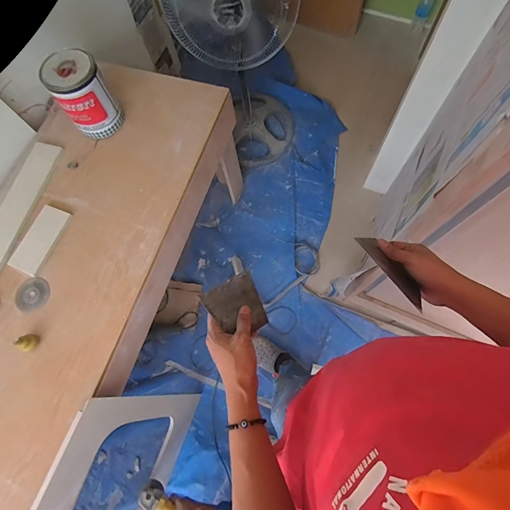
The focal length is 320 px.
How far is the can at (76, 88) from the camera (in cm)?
100.3
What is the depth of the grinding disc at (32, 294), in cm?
93.8
